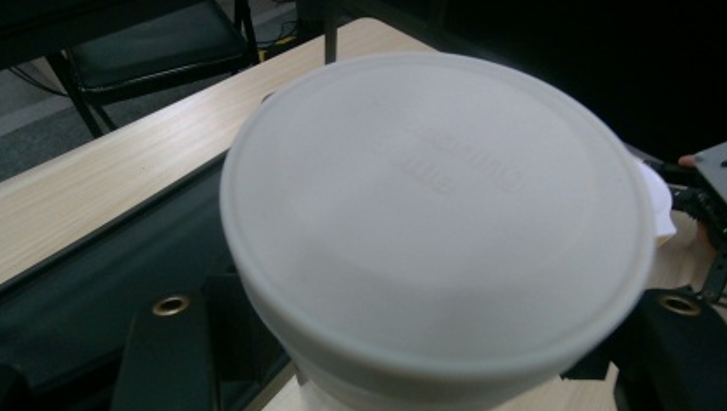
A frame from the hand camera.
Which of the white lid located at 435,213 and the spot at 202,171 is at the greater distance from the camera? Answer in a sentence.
Of the two, the white lid located at 435,213 and the spot at 202,171, the farther is the spot at 202,171.
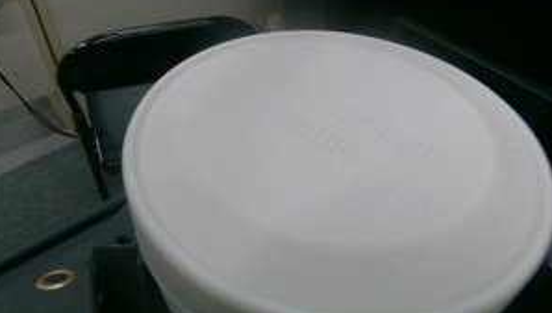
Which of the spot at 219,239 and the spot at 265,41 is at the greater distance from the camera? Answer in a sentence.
Of the two, the spot at 219,239 and the spot at 265,41, the farther is the spot at 265,41.
